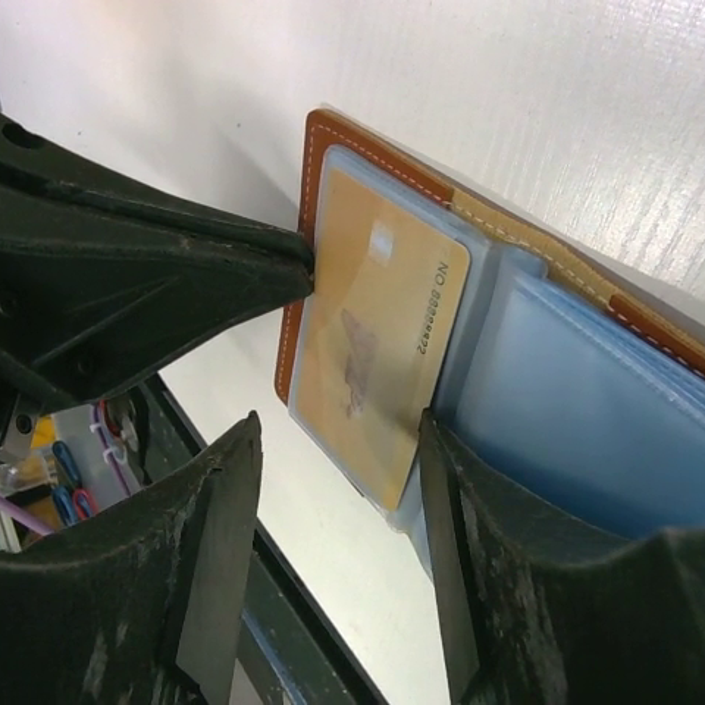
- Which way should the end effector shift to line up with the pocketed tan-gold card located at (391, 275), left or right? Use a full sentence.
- To grasp the pocketed tan-gold card, the jaws have to slide right.
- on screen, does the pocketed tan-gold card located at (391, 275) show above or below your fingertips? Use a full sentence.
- In the picture, the pocketed tan-gold card located at (391, 275) is above the fingertips.
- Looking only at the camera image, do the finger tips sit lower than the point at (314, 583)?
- No.
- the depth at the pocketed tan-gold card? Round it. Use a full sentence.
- The pocketed tan-gold card sits 0.14 meters from the camera.
